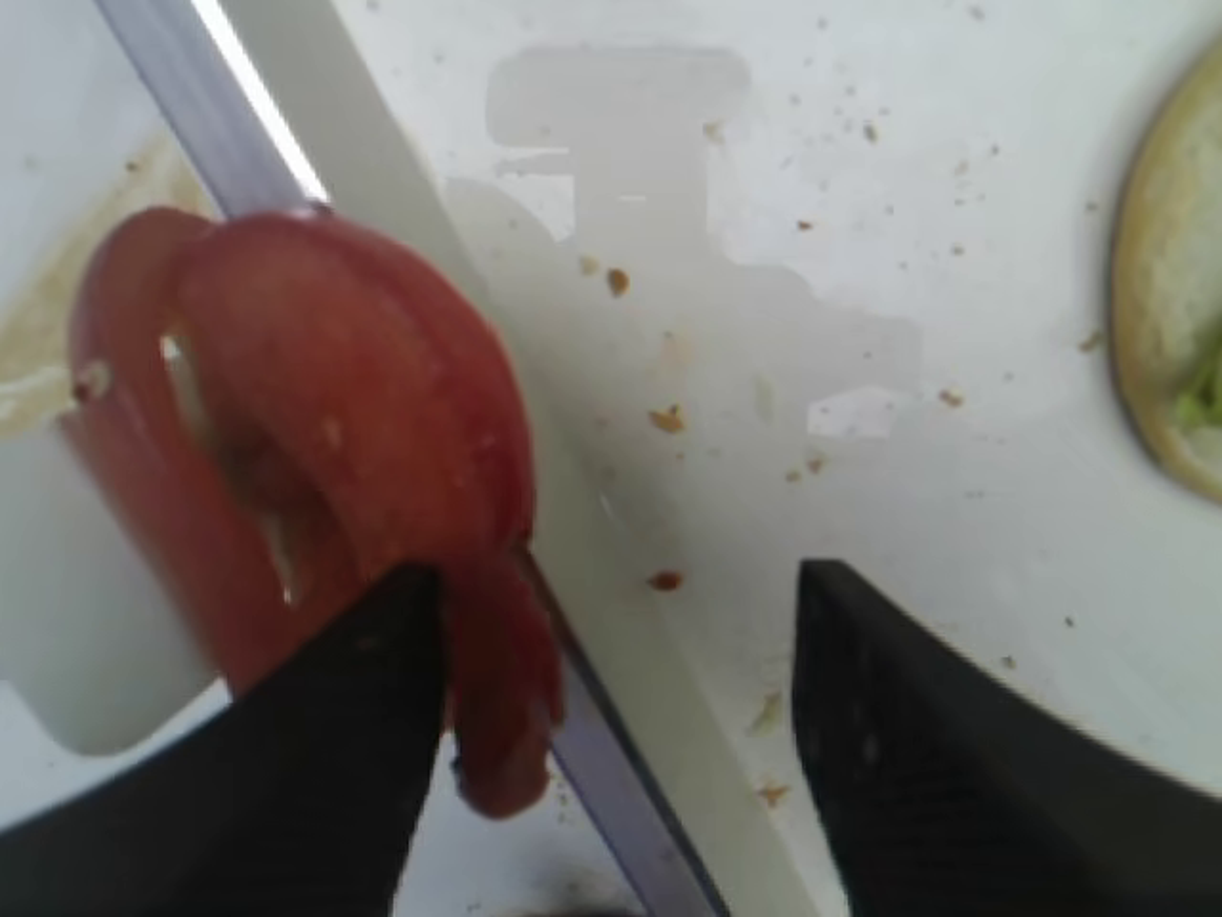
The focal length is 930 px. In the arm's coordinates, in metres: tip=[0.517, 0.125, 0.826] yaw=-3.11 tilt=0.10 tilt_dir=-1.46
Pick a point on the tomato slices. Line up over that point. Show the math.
Tomato slices: pixel (314, 449)
Going straight down, the gripper lands at: (618, 507)
Error right in the image ≈ -0.038 m
Error up in the image ≈ 0.023 m
Image right, in the arm's axes = (cos(yaw), sin(yaw)) = (cos(-3.11), sin(-3.11)) = (-1.000, -0.032)
Image up, in the arm's axes = (-sin(yaw), cos(yaw)) = (0.032, -1.000)
Move = error right · image right + error up · image up = -0.038 · (-1.000, -0.032) + 0.023 · (0.032, -1.000) = (0.039, -0.022) m
New position = tip + move = (0.517, 0.125) + (0.039, -0.022) = (0.556, 0.103) m
Distance to move = √(0.039² + (-0.022)²) = 0.045 m
Lined up already (within 0.02 m)? 0.045 ≥ 0.02, so no
